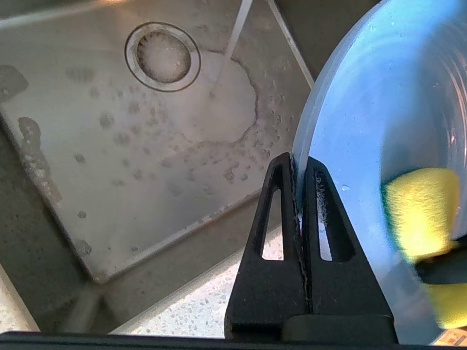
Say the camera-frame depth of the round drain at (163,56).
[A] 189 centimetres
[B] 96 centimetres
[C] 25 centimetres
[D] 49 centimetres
[D]
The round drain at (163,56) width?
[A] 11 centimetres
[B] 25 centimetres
[A]
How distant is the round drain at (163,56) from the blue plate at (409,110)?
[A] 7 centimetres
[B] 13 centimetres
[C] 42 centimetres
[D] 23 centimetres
[C]
